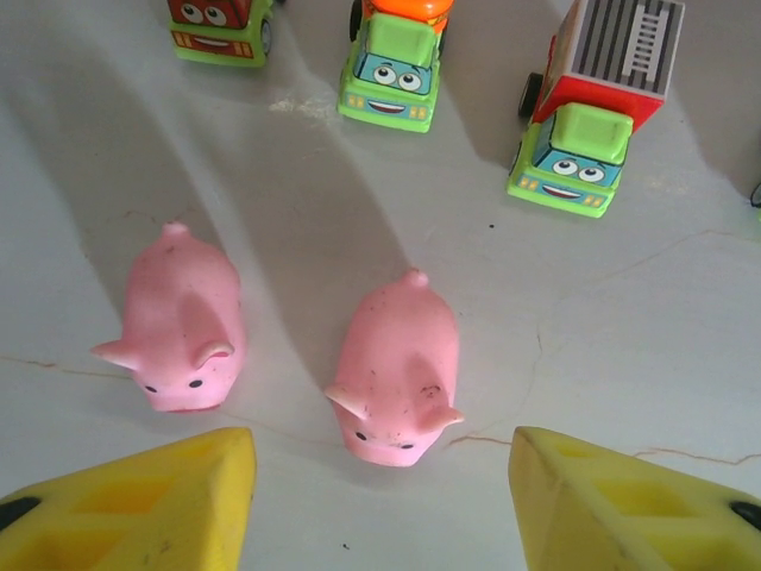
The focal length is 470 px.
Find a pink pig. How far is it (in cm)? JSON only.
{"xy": [181, 345], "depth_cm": 11.3}
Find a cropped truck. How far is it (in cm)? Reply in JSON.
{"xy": [603, 83], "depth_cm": 11.3}
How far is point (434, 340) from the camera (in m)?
0.114
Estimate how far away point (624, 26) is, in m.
0.116
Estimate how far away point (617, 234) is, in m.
0.143
